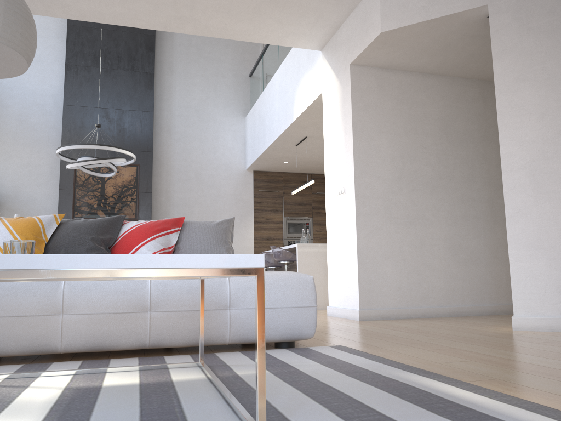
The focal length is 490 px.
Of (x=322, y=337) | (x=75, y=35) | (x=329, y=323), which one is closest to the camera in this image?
(x=322, y=337)

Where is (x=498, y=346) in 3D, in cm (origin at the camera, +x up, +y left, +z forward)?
(-75, -120, 267)

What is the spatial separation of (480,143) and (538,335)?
2568mm

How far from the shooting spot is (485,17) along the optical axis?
13.1 feet

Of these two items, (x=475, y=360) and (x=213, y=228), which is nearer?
(x=475, y=360)

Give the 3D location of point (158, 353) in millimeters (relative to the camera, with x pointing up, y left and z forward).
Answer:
(-772, 657, 2620)

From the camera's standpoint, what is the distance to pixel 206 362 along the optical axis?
7.33 feet

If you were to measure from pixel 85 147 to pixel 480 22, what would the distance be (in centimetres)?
462

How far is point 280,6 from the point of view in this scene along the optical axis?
470cm

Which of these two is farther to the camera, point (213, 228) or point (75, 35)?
point (75, 35)

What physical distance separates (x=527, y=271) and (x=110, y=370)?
287cm

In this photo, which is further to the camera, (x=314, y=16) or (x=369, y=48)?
(x=314, y=16)

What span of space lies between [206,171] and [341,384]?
774cm

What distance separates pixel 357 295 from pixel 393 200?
996 millimetres

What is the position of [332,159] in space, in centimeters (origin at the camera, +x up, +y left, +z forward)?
(54, -56, 522)

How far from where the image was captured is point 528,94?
11.8 ft

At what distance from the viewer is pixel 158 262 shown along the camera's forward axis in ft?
3.64

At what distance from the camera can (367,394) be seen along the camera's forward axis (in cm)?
156

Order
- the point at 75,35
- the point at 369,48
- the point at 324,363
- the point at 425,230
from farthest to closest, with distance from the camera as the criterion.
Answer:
the point at 75,35 → the point at 425,230 → the point at 369,48 → the point at 324,363

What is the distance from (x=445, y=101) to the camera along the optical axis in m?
5.11

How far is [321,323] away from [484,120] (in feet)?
9.35

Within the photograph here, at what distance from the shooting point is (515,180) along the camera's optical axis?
3575 millimetres

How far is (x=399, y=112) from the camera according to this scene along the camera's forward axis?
4925 millimetres
